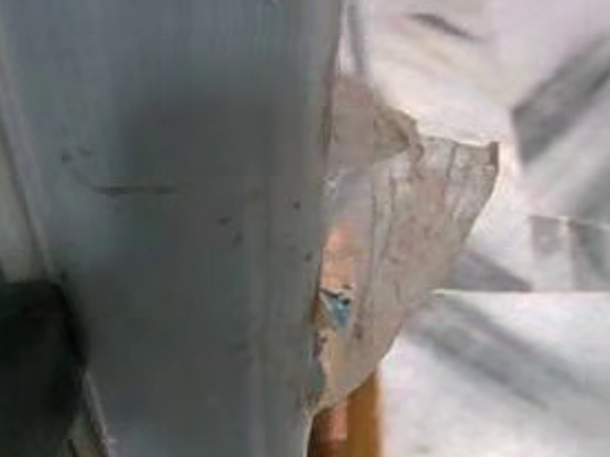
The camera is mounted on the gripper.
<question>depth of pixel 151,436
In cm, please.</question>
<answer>I'd say 11.4cm.</answer>
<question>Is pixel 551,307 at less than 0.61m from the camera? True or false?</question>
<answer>false</answer>
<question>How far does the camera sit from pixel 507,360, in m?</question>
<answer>Roughly 0.995m from the viewpoint.</answer>
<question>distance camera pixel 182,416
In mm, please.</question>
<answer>Roughly 111mm from the viewpoint.</answer>
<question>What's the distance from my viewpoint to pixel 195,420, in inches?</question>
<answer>Somewhere near 4.4in.</answer>
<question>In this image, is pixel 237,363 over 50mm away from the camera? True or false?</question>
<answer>true</answer>
